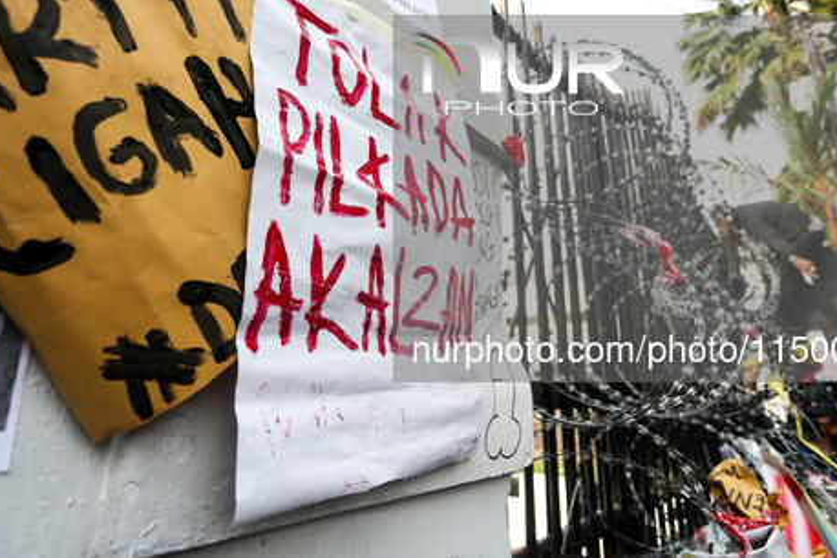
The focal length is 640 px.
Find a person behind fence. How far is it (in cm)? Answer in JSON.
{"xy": [784, 233], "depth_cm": 422.1}
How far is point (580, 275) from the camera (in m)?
2.871
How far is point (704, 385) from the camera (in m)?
2.790
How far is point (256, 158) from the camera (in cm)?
136.4
